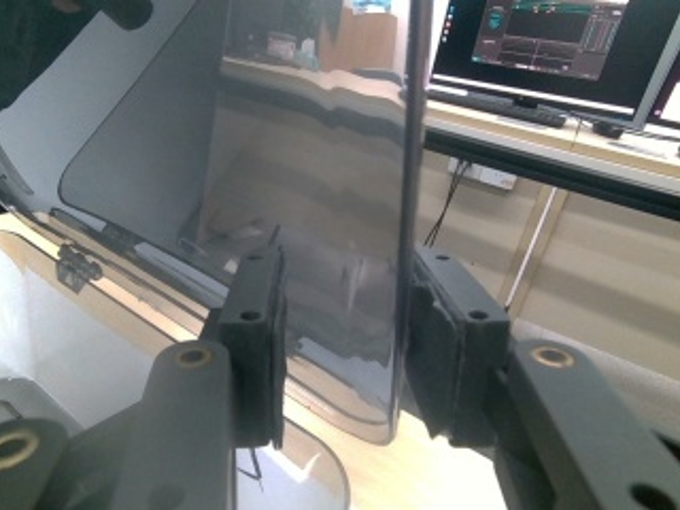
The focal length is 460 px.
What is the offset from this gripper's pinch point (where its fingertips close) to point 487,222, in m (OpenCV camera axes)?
(0.392, -0.096, 1.154)

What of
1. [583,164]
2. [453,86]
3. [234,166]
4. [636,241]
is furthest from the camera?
[453,86]

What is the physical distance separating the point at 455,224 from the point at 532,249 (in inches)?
8.08

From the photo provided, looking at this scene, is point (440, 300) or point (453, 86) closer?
point (440, 300)

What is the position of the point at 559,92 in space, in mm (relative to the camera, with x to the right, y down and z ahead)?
(643, -479, 1403)

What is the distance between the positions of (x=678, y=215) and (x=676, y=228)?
15.63 inches

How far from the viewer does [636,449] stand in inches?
2.10

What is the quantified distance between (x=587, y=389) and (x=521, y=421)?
0.010 m

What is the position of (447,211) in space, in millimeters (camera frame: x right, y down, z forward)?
(293, -120, 1300)

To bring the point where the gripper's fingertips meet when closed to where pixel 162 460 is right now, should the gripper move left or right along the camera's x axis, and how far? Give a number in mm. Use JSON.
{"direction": "left", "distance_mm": 20}

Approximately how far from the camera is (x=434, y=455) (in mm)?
307

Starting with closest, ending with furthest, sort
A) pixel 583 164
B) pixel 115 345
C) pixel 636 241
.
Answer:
pixel 115 345, pixel 583 164, pixel 636 241

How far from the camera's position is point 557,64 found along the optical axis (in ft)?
4.542

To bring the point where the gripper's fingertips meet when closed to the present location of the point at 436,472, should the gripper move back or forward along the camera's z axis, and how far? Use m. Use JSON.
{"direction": "forward", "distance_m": 0.184}

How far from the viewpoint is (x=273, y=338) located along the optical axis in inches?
2.96

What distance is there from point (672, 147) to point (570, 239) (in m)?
0.365

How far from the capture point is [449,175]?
1260mm

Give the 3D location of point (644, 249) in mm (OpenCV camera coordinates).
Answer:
(714, -12, 1137)

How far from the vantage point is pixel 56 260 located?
0.693ft

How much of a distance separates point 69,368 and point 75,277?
64 mm

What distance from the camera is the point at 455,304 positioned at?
0.080 meters

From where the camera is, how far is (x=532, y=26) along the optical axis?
1389 mm

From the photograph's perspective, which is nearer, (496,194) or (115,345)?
(115,345)

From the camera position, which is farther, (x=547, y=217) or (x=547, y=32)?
(x=547, y=32)

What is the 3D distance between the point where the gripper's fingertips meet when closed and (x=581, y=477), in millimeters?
69

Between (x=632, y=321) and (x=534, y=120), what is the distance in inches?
22.98

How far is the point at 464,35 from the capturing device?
4.891ft
